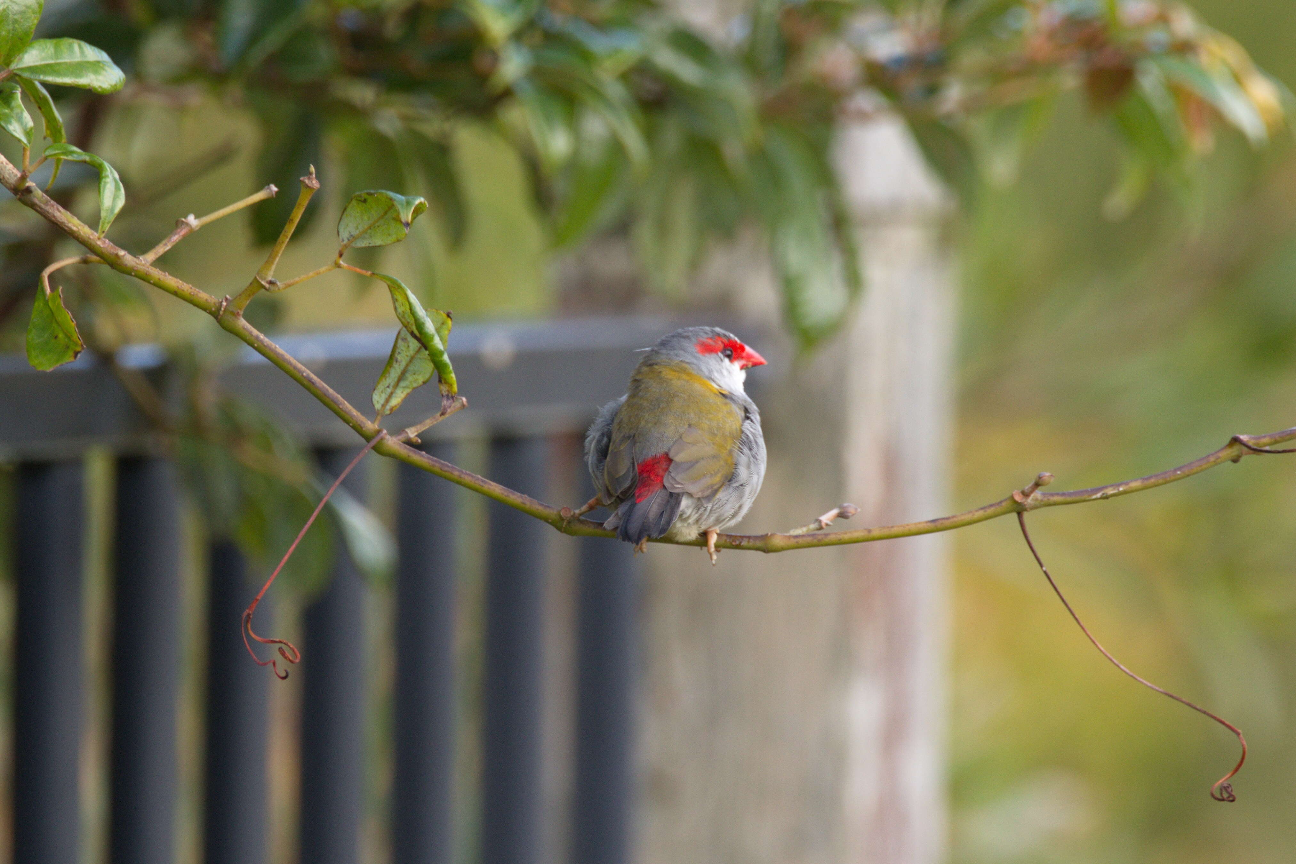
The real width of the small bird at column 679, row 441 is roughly 0.07 metres.
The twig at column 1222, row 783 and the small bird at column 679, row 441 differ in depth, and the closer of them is the twig.
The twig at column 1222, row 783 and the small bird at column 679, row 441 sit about 0.26 metres from each other.
